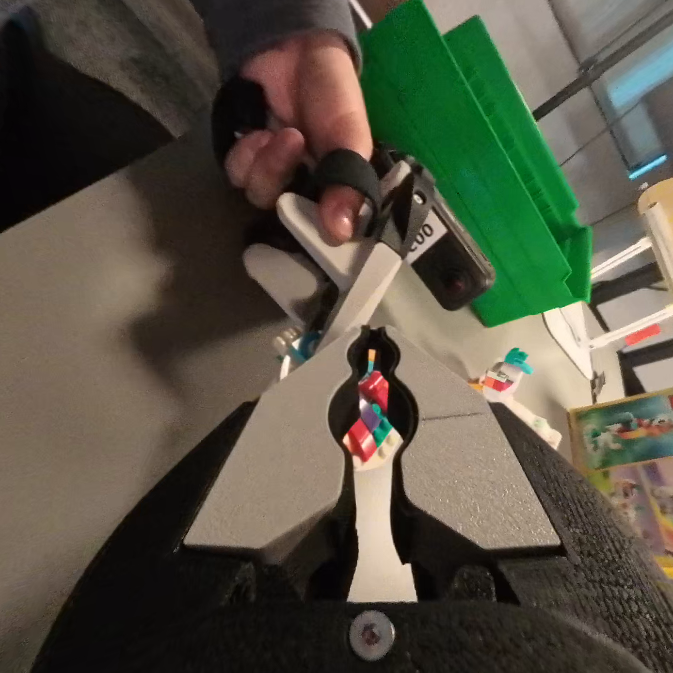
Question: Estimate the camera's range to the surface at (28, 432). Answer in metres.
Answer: I'd estimate 0.146 m.

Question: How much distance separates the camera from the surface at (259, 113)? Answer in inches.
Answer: The depth is 8.3 in.

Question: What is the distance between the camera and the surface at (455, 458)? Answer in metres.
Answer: Its depth is about 0.076 m.

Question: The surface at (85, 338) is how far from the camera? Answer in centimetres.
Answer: Around 16.9 cm.

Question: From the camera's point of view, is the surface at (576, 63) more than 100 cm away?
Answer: Yep

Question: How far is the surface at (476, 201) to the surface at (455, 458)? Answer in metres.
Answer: roughly 0.322 m

